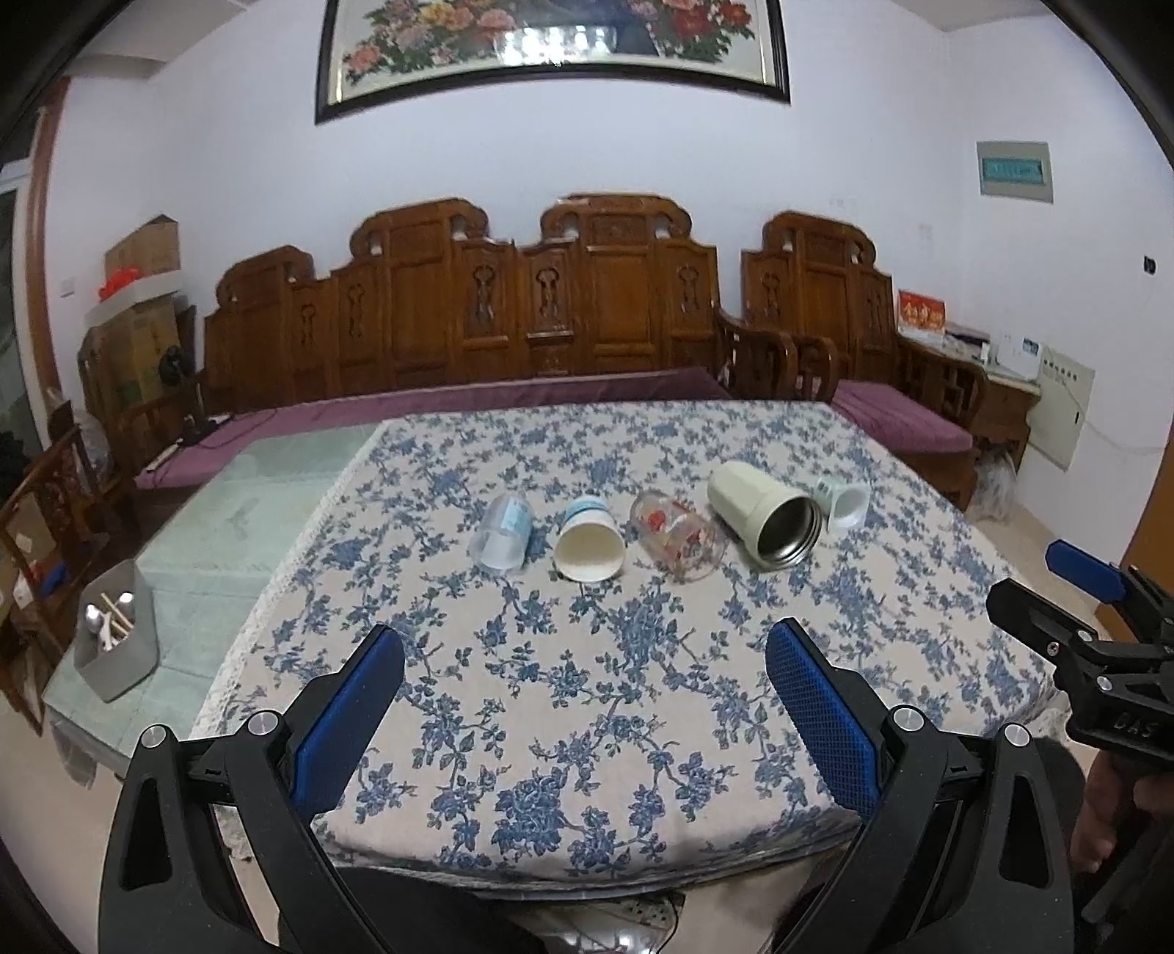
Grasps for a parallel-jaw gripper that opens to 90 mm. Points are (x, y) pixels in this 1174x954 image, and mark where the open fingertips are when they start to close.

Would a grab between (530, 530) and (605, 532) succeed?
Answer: No

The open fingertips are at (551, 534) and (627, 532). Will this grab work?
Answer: Yes

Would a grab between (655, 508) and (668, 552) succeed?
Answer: No

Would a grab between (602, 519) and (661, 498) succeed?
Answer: No

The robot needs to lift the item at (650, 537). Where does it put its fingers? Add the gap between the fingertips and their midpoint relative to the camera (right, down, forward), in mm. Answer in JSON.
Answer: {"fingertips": [[647, 548], [716, 537]], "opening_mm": 78, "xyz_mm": [100, 45, 456]}

